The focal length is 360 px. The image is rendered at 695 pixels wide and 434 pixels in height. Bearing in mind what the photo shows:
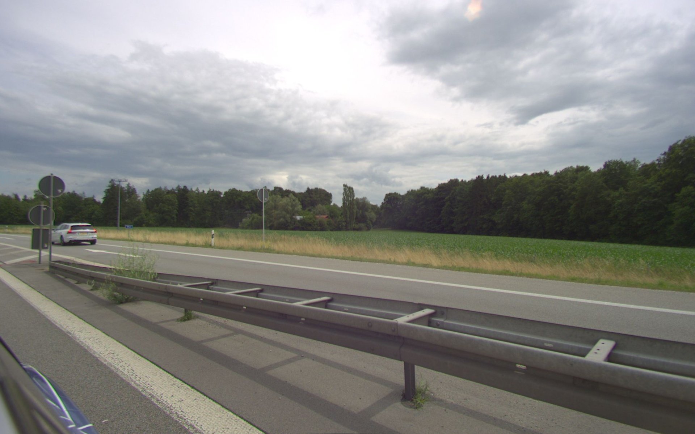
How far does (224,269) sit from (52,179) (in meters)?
7.15

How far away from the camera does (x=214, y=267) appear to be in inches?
473

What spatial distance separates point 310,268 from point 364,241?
41968mm

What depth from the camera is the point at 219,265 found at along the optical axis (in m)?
12.9

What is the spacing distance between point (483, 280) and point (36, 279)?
39.2 ft

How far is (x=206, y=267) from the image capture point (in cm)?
1246

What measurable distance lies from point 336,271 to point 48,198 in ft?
34.3

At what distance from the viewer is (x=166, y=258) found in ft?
52.0

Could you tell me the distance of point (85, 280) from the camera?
814 centimetres

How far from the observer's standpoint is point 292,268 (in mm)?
11779

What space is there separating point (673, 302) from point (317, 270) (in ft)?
27.4

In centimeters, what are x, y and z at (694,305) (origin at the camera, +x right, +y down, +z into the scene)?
(633, 157, 648)

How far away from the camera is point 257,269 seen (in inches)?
455

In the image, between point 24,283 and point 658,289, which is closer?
point 658,289

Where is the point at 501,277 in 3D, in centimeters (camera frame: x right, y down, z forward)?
(435, 164, 983)

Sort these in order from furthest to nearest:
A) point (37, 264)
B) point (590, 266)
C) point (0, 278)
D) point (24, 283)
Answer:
point (590, 266), point (37, 264), point (0, 278), point (24, 283)

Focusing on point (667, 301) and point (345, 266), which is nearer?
point (667, 301)

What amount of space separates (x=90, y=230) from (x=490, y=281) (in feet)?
73.9

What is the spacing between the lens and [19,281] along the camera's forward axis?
31.2ft

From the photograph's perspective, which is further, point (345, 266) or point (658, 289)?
point (345, 266)

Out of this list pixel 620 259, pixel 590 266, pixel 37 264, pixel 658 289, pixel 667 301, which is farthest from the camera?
pixel 620 259

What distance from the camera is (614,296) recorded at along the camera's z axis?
7.47 meters

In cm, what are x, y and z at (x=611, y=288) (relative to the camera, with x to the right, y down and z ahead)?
(621, 162, 833)
